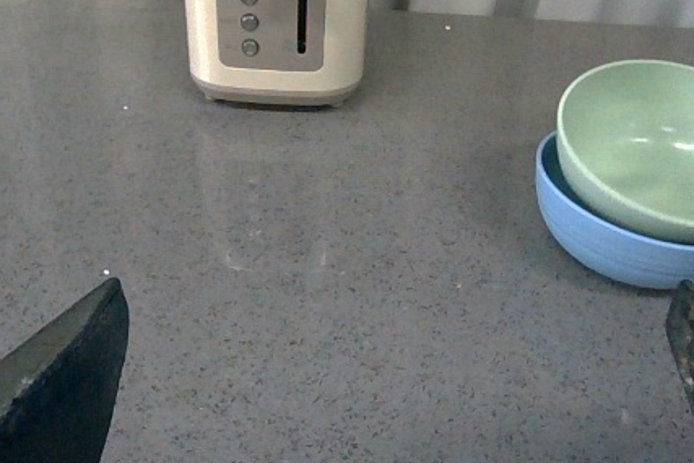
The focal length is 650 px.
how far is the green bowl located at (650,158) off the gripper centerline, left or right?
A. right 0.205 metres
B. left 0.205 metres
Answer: A.
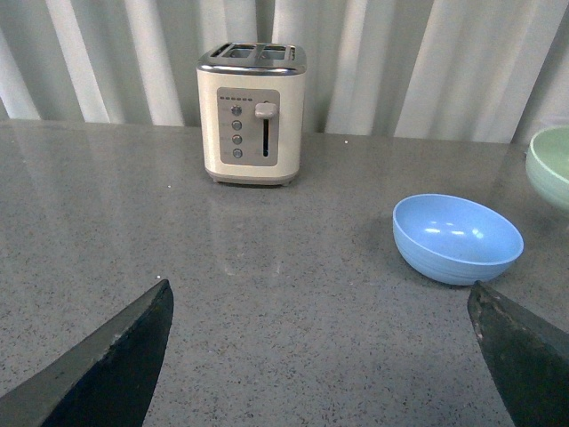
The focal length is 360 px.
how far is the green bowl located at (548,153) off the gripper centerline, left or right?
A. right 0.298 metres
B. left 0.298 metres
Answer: A.
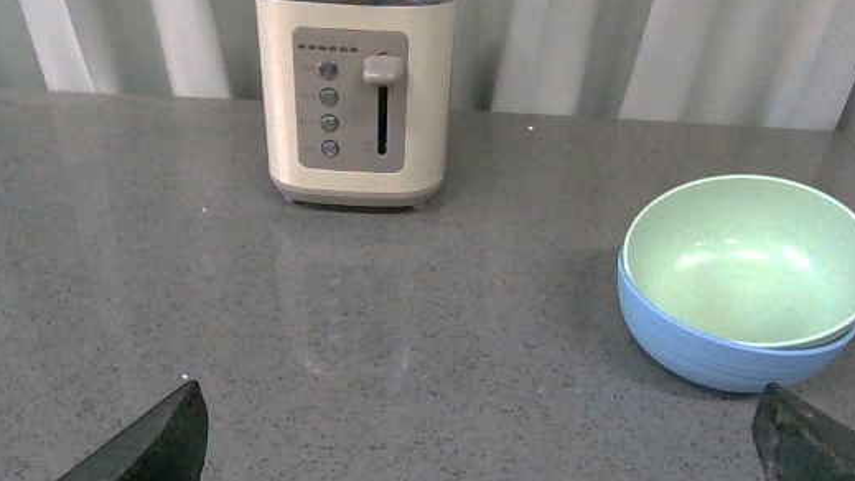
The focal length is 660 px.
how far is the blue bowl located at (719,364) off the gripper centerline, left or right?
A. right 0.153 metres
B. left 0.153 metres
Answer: A.
